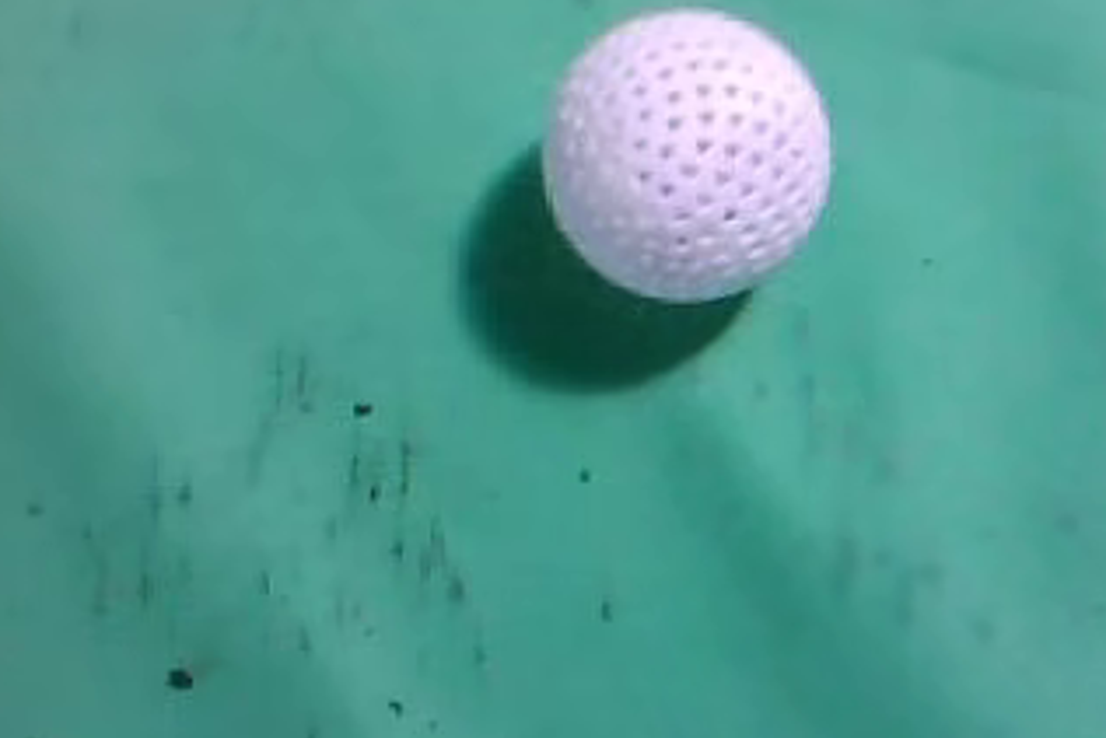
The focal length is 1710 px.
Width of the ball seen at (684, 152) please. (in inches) 1.6in
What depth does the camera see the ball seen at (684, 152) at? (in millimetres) 236mm
